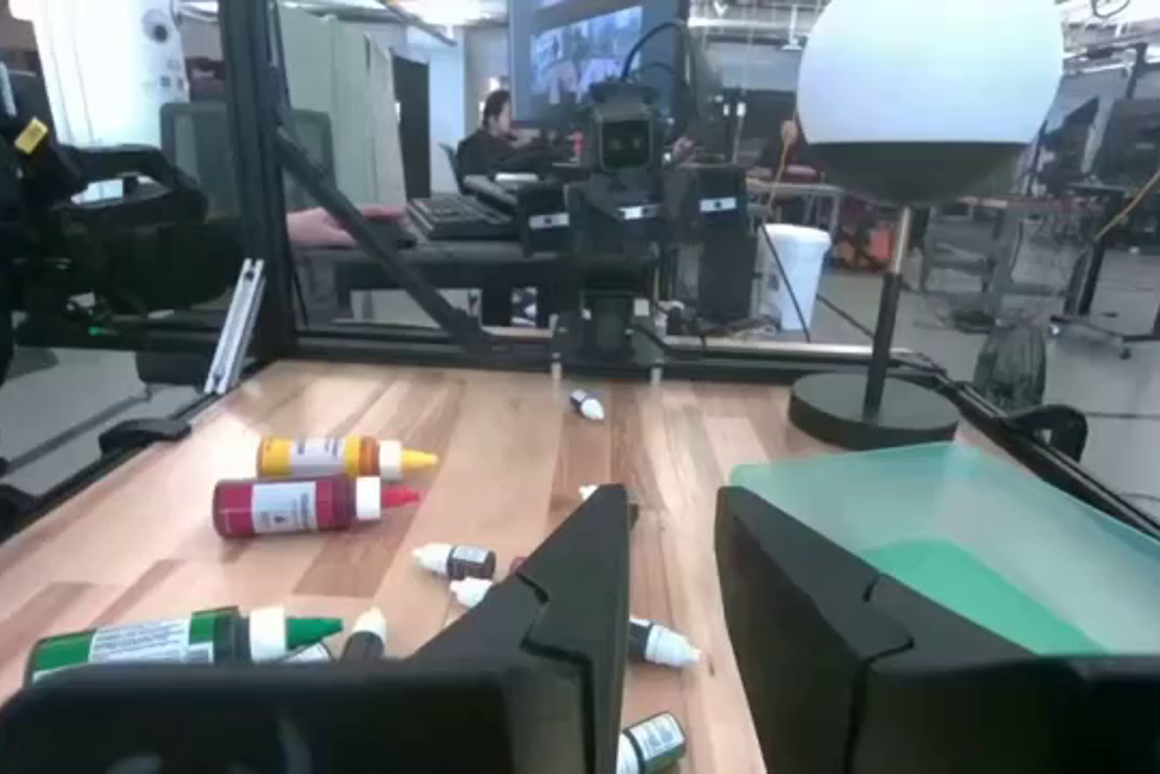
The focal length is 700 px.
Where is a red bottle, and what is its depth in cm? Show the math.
Pixel: (314, 504)
Edges: (213, 509), (416, 499)
Size in pixels = √((416 - 213)² + (509 - 499)²) = 203 px
Real size ≈ 12.4 cm
Distance = focal length · real size / size in pixels = 700 · 12.4 / 203 = 42.8 cm
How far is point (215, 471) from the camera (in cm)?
51.2
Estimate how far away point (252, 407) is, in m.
0.63
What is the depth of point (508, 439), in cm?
59.5
